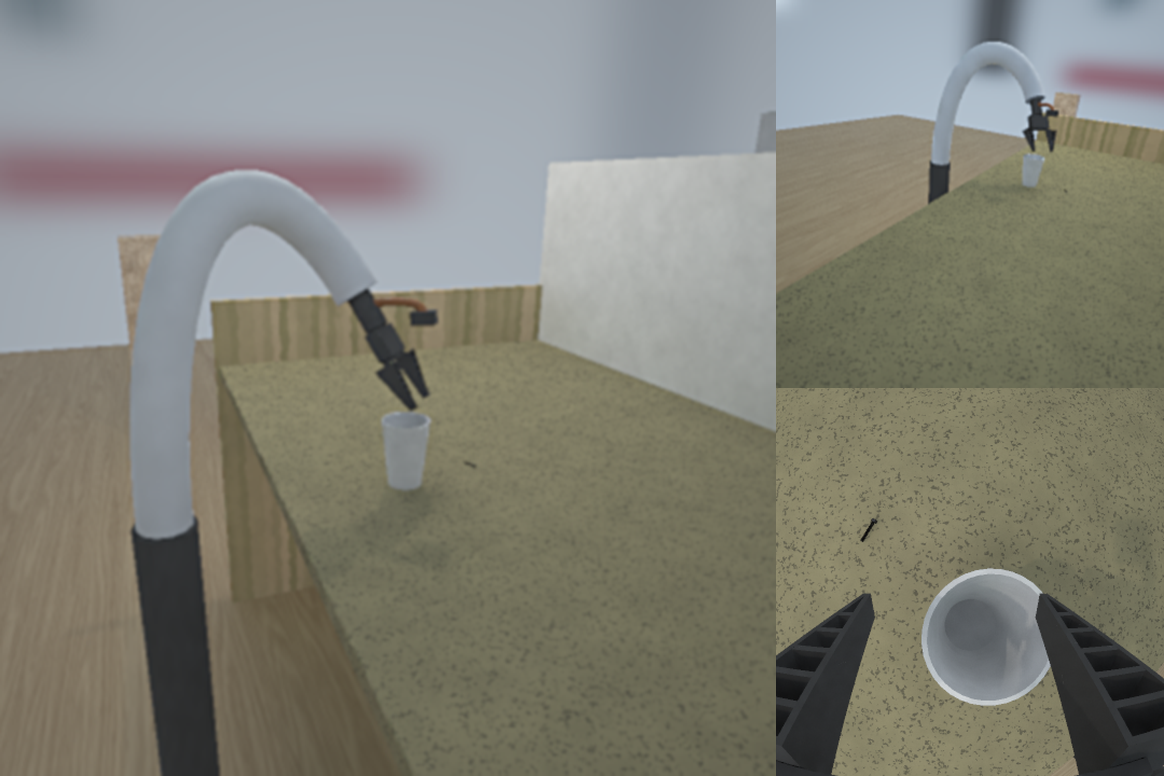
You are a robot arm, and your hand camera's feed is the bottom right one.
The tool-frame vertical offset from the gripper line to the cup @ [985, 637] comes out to 9.8 cm down.
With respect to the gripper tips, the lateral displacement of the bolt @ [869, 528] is 8.5 cm left.
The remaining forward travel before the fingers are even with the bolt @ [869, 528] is 14.5 cm.
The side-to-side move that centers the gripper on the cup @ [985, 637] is 2.9 cm right.
